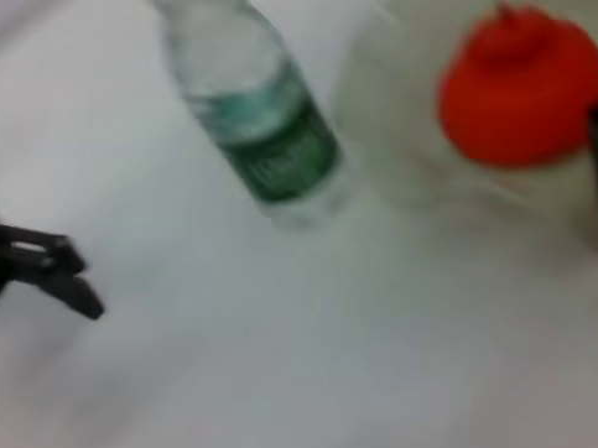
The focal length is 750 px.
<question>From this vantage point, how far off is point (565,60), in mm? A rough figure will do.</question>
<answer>364 mm.</answer>
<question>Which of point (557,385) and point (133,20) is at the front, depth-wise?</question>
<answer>Point (557,385).</answer>
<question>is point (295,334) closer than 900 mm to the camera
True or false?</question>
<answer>True.</answer>
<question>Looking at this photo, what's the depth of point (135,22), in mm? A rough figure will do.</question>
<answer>696 mm.</answer>
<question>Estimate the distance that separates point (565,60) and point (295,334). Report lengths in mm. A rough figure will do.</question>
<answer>192 mm.</answer>
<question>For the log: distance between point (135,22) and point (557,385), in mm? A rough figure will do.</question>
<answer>523 mm.</answer>
